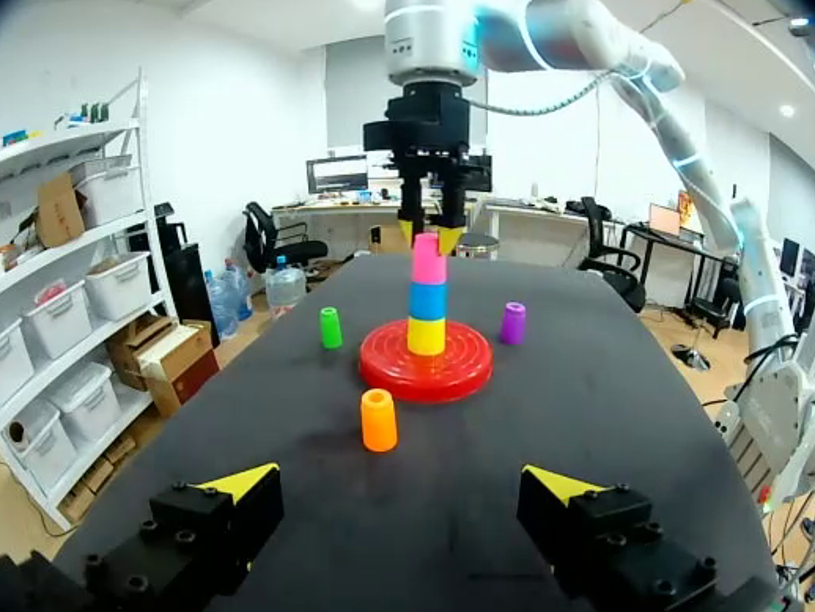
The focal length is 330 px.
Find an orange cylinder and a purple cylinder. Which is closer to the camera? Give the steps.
Orange cylinder: pixel (379, 431), depth ≈ 29.1 cm
Purple cylinder: pixel (512, 328), depth ≈ 48.1 cm
Comparison: 29.1 < 48.1
Closer to the camera: orange cylinder
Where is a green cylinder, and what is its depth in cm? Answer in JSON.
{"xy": [328, 317], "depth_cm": 46.7}
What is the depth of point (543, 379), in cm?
40.4
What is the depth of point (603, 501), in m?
0.071
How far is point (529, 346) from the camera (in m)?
0.480
